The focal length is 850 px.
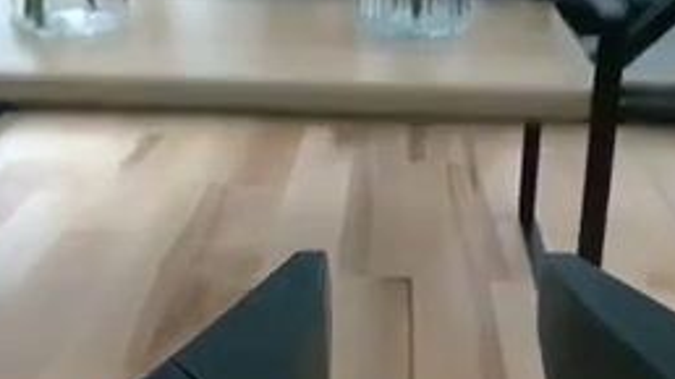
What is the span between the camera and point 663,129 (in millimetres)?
633

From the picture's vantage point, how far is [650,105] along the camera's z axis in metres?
0.675

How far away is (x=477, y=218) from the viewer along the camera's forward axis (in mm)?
508

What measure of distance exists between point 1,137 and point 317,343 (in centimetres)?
58.1

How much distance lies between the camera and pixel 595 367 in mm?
86

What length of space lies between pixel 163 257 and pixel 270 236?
0.201ft

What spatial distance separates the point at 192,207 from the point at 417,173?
14.9cm

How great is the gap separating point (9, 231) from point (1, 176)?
7.7 cm

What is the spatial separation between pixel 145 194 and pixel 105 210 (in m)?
0.028

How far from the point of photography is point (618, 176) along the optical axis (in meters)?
0.558

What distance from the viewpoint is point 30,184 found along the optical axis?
54.9 cm

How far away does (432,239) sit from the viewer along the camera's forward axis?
48.9 centimetres

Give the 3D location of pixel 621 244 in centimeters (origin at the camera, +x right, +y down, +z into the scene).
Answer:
(16.2, 3.1, 48.2)

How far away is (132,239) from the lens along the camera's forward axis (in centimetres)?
48.5

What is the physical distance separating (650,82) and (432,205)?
0.326 meters

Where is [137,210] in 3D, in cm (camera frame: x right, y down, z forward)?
(-12.0, 1.2, 51.7)

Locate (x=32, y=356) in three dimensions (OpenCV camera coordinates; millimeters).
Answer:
(-138, 75, 392)

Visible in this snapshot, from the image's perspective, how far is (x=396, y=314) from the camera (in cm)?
42.3
